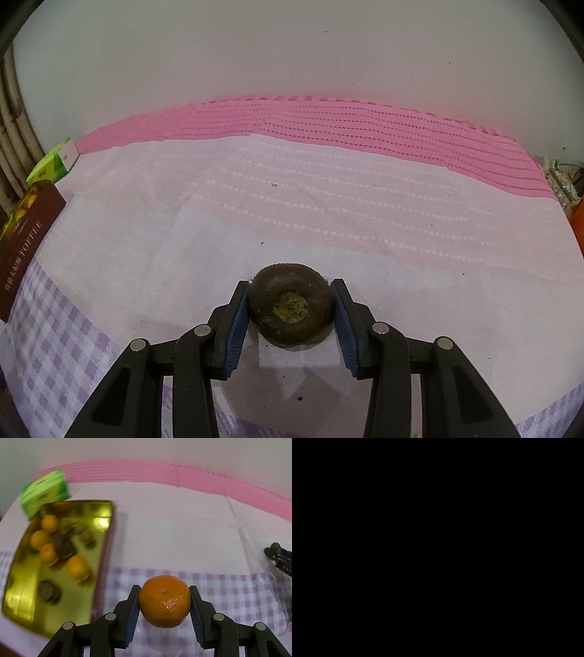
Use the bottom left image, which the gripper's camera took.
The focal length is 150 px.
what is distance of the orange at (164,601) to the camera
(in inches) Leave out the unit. 3.7
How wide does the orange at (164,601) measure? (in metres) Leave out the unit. 0.038
